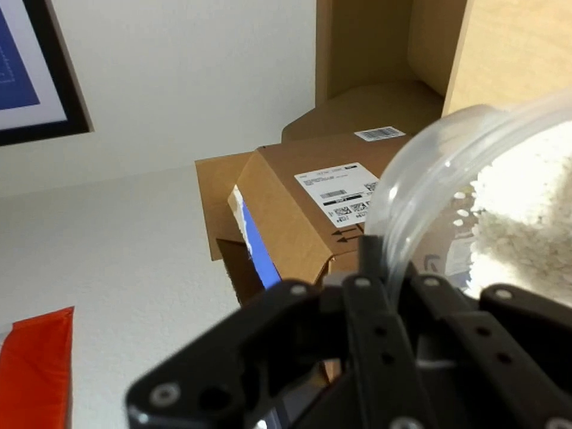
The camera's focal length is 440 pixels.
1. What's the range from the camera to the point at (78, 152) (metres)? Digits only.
1.250
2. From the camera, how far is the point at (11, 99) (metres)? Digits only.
1.123
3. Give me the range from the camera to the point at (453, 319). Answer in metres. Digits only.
0.102
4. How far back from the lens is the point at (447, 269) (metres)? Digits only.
0.212
